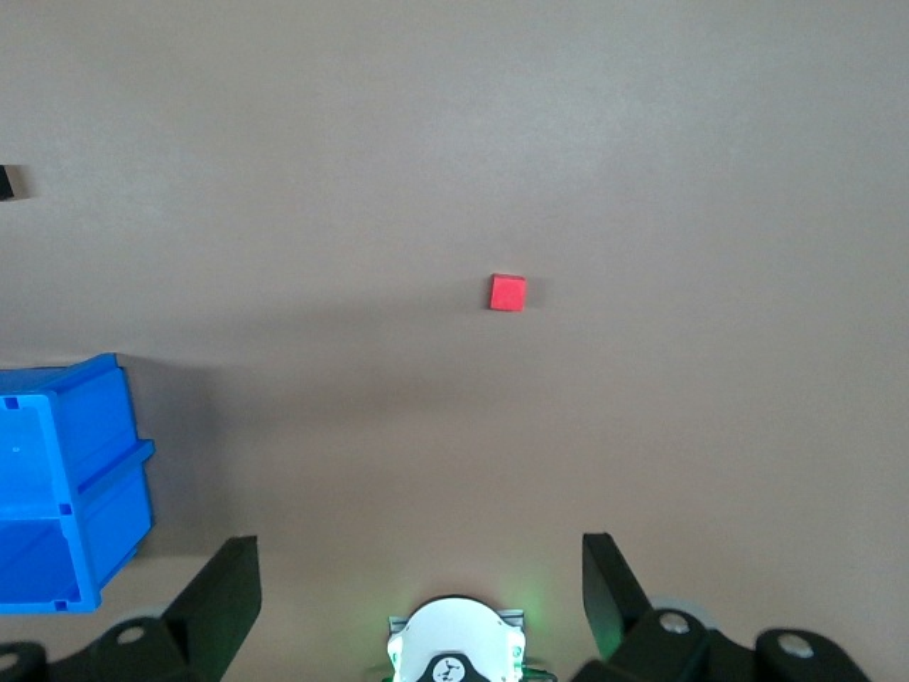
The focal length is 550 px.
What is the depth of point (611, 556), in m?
0.133
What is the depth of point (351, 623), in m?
0.762
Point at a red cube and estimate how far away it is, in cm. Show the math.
Pixel: (507, 291)
Edges: (489, 291), (526, 294)
Size in the image = √((526 - 489)² + (294 - 291)²) = 37 px
Real size ≈ 4.1 cm
Distance = focal length · real size / size in the image = 550 · 4.1 / 37 = 60.9 cm
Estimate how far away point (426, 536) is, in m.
0.724
